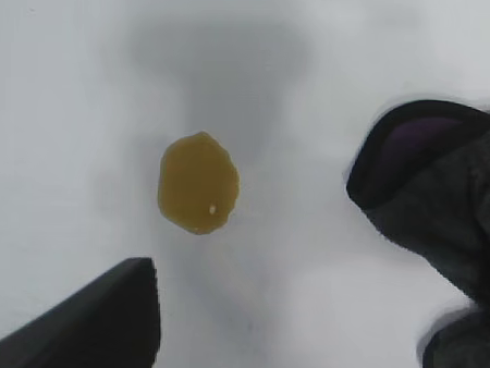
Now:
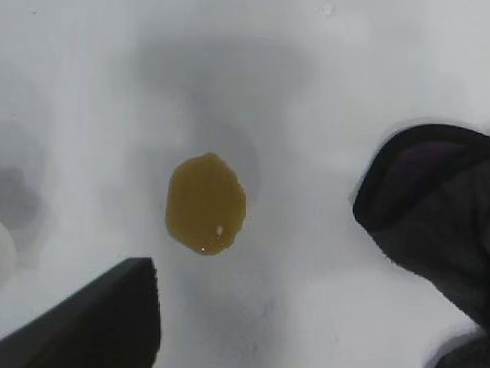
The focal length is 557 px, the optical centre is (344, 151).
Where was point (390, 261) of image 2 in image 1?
[384, 238]
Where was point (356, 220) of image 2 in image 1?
[350, 198]
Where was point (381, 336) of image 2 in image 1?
[376, 313]
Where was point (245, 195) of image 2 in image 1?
[238, 174]
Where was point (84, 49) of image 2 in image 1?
[71, 27]
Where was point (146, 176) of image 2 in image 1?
[137, 156]
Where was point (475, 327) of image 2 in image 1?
[469, 302]
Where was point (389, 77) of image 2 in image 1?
[382, 53]
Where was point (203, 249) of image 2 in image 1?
[196, 229]
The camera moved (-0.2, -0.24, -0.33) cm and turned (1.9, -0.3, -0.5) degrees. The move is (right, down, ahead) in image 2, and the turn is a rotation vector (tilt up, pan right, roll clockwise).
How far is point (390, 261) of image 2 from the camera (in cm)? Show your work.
Match in image 1: (384, 238)
Lens distortion: small
Corrected for the turn = (384, 238) rotated by (-1.9, 0.3, 0.5) degrees = (386, 257)
Shift in x = 386 - 390 = -4 px, too small to triangulate
Estimated depth: about 27.5 cm
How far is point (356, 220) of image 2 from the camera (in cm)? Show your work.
Match in image 1: (350, 198)
Lens distortion: small
Corrected for the turn = (350, 198) rotated by (-1.9, 0.3, 0.5) degrees = (352, 217)
Shift in x = 352 - 356 = -4 px, too small to triangulate
Estimated depth: about 27.3 cm
